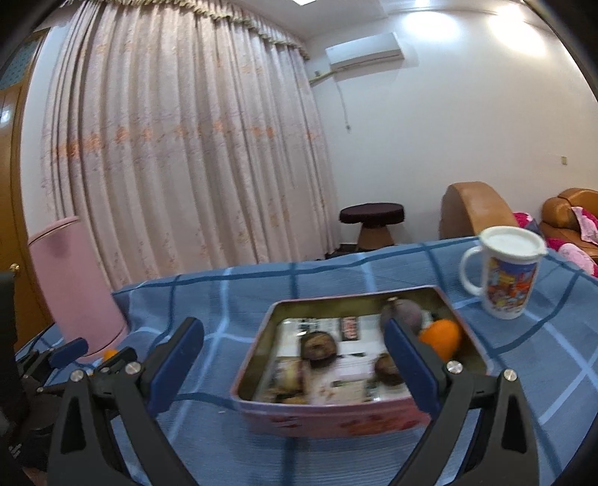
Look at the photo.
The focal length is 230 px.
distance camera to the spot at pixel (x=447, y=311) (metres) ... 0.19
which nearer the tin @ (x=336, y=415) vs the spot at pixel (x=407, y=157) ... tin @ (x=336, y=415)
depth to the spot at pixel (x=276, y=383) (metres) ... 0.18
